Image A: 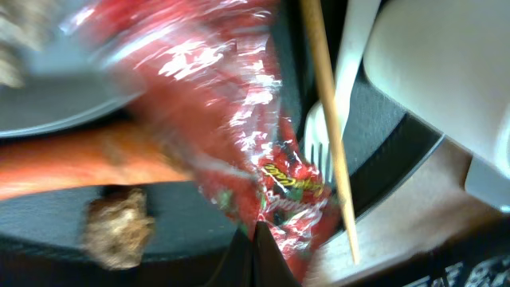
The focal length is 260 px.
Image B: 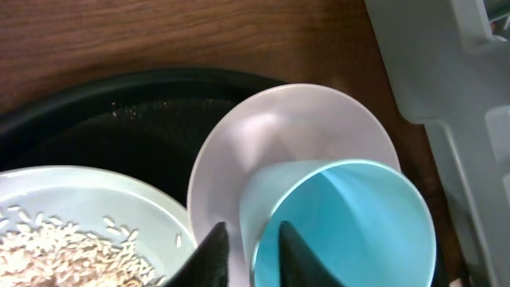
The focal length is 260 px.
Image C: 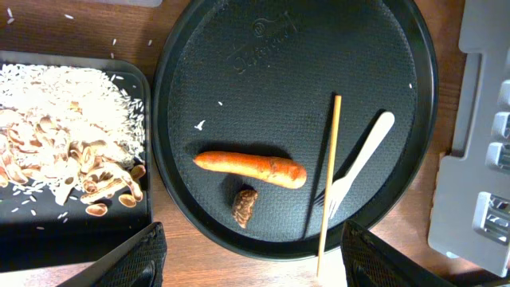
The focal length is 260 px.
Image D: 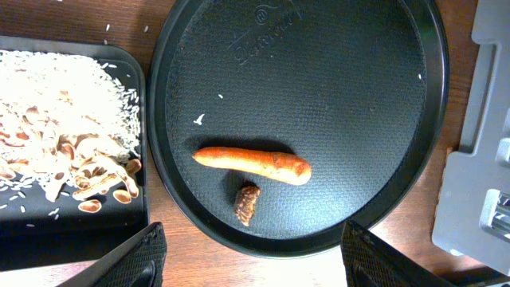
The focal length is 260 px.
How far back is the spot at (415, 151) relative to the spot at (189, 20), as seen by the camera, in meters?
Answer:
0.121
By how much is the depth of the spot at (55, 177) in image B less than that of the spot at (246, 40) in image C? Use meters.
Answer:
0.135
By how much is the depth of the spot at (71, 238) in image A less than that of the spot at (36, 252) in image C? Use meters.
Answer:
0.099
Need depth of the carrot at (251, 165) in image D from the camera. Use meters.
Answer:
0.269
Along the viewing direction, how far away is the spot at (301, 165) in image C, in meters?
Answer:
0.302
